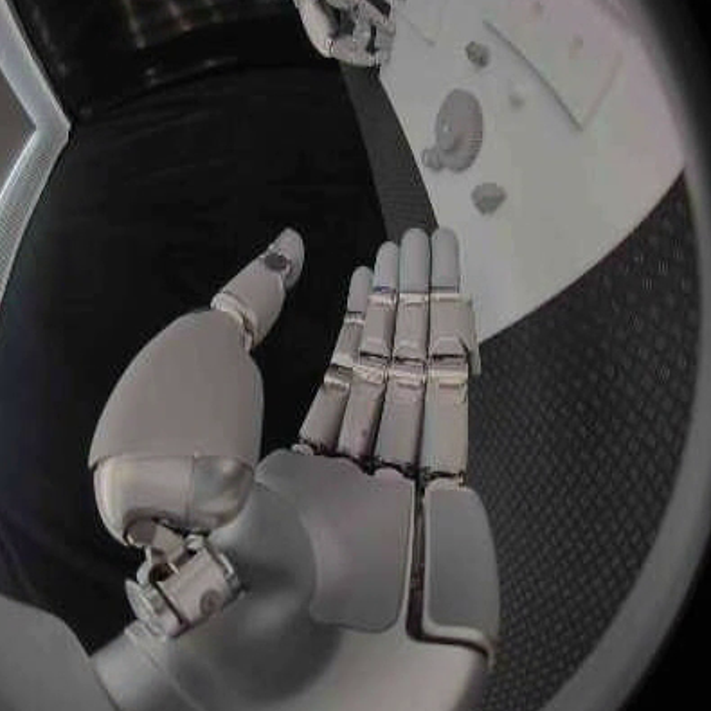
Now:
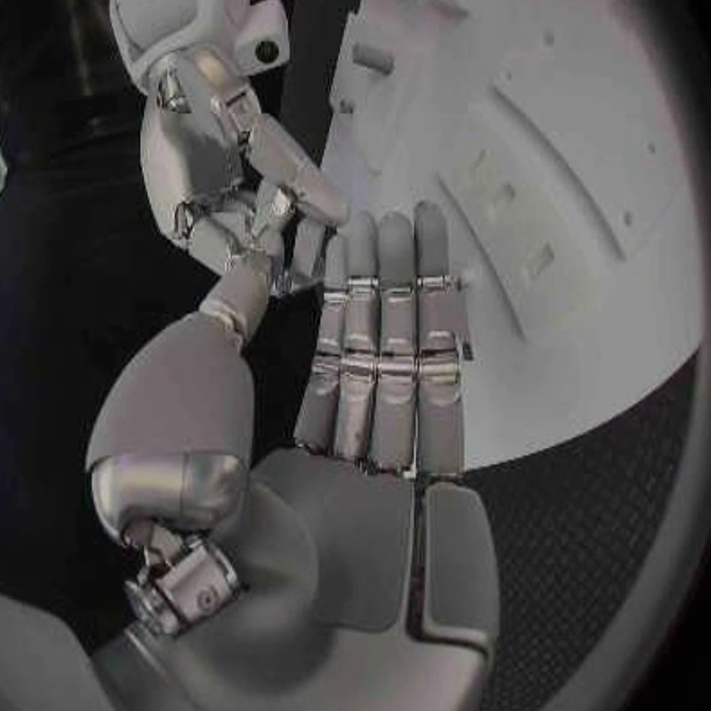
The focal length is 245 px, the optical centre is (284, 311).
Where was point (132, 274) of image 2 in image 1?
[194, 199]
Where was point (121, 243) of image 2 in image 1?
[183, 174]
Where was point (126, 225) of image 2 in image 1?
[188, 158]
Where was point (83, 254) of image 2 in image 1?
[147, 187]
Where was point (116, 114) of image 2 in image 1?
[170, 62]
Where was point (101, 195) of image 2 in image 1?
[162, 135]
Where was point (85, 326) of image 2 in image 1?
[149, 247]
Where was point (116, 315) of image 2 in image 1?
[179, 235]
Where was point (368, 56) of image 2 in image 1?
out of view
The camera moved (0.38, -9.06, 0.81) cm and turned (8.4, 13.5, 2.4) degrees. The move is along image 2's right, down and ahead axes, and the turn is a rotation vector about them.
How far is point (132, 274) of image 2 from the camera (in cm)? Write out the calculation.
Same point in image 1: (194, 199)
Lens distortion: too large to triangulate
Estimated depth ≈ 76.5 cm
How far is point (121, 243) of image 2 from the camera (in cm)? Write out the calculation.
Same point in image 1: (183, 174)
Lens distortion: too large to triangulate
Estimated depth ≈ 82.1 cm
